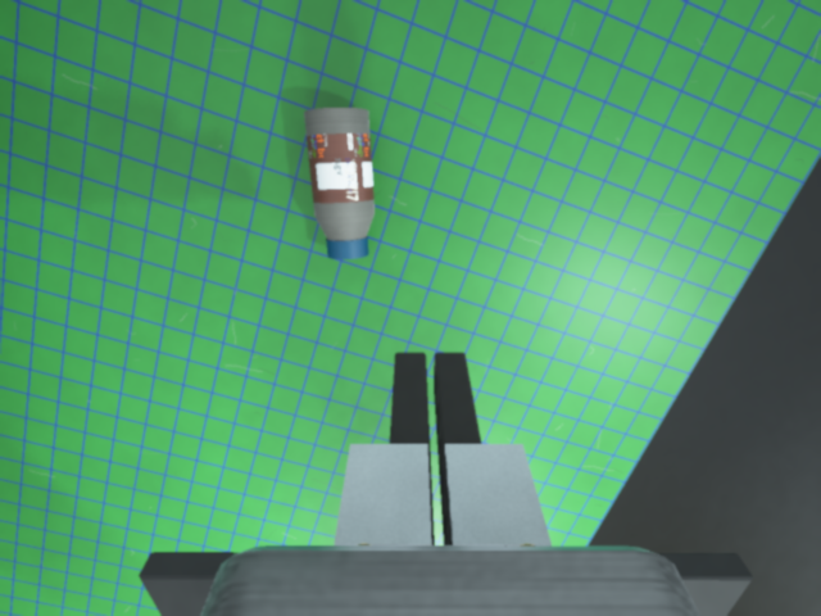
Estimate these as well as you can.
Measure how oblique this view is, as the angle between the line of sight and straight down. around 18 deg
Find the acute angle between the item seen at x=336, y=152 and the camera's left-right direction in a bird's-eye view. around 88 deg
